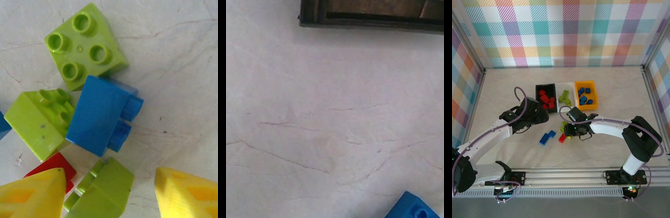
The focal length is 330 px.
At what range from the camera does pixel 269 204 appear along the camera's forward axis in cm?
21.9

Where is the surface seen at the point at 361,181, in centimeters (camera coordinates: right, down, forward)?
(1.9, 4.9, 23.0)

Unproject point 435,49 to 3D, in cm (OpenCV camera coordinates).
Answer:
(7.5, -4.5, 24.2)

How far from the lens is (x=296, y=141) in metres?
0.222

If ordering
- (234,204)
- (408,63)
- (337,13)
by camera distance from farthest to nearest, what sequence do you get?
(408,63)
(234,204)
(337,13)

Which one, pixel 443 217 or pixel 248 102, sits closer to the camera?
pixel 248 102

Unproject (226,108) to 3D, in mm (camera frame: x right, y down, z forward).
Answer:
(-68, -1, 214)

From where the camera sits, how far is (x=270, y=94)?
0.721ft

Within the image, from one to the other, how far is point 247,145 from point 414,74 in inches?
4.92

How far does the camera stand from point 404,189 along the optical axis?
23.6 centimetres

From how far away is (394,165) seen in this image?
235 mm

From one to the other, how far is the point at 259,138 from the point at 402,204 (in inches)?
4.10

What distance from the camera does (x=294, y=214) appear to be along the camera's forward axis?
22.1cm

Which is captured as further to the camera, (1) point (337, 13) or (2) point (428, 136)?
(2) point (428, 136)

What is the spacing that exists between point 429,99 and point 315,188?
10.2 cm

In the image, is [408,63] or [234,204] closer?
[234,204]

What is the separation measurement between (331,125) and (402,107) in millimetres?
53

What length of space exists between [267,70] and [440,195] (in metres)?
0.151

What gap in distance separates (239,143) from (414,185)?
0.123 m

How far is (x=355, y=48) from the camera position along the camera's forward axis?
0.231m

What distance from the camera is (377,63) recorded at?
23.4 centimetres

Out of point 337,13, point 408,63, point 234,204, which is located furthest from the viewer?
point 408,63

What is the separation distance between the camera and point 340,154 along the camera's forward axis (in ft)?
0.747
